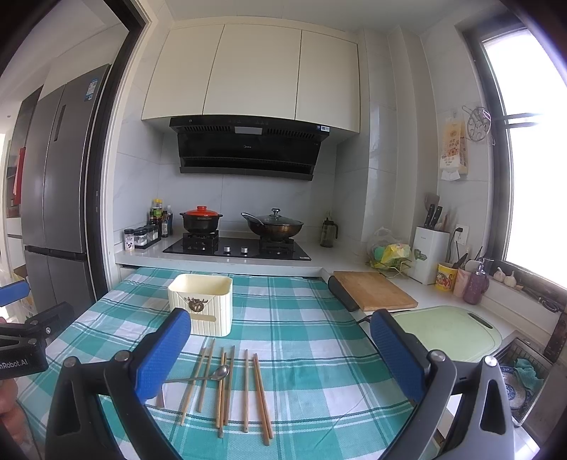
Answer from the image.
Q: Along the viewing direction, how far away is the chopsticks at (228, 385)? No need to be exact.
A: 36 cm
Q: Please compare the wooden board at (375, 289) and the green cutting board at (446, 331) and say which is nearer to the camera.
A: the green cutting board
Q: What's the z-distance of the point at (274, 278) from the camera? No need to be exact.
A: 95 cm
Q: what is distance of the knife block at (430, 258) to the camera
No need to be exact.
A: 79 cm
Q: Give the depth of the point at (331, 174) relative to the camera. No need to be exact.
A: 148 cm
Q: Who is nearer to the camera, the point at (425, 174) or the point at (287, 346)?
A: the point at (287, 346)
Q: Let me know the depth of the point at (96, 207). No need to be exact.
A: 73 cm
